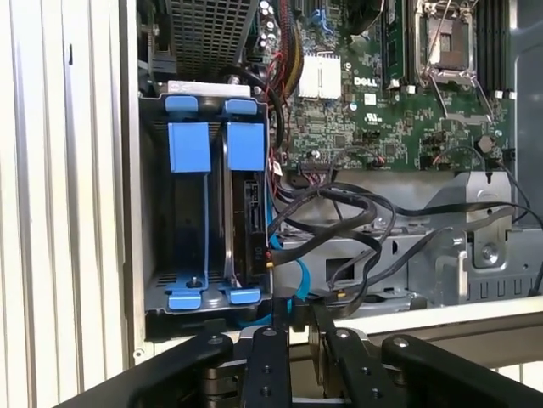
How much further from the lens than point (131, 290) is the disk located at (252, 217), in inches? 1.1 in
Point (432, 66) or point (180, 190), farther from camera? point (432, 66)
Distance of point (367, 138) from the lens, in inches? 13.6 in
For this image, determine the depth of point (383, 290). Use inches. 10.5 in
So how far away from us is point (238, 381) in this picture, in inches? 4.0 in
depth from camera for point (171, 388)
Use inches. 3.6 in
